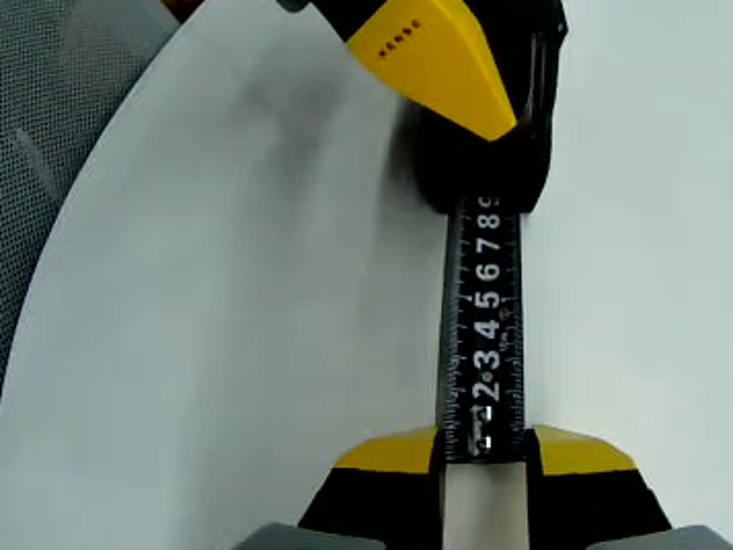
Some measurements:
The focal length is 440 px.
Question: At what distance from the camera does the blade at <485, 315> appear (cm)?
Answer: about 13.3 centimetres

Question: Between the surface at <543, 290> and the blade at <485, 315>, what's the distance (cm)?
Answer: about 3.0 centimetres

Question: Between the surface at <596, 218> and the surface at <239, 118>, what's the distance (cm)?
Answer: about 19.1 centimetres

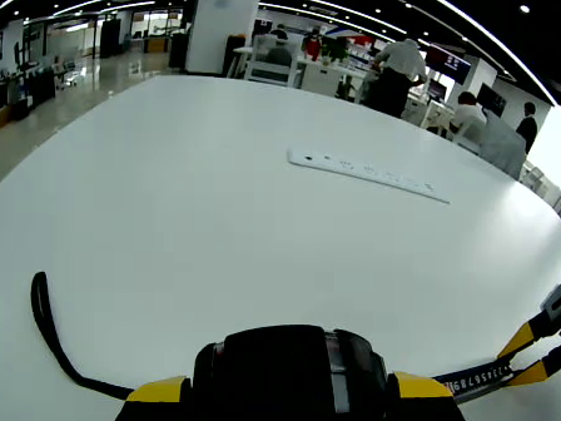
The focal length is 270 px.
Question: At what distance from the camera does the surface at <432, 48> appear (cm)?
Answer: about 280.4 centimetres

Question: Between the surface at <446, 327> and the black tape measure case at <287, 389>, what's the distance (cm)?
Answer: about 21.1 centimetres

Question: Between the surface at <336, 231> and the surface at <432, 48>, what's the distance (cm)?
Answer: about 403.1 centimetres

